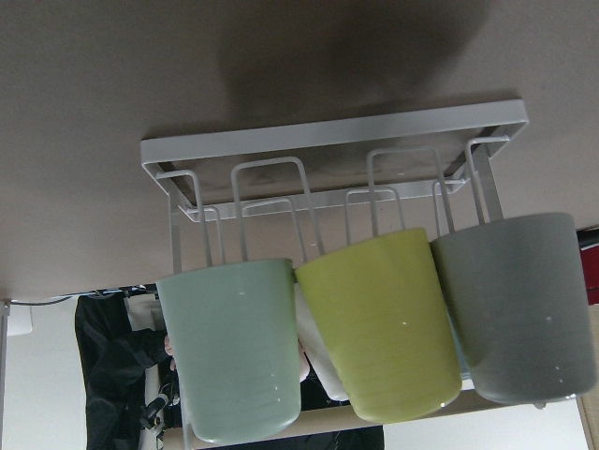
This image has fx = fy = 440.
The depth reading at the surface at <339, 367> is 0.219m.
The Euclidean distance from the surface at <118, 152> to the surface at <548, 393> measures 0.260m.
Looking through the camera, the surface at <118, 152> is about 0.262m away.
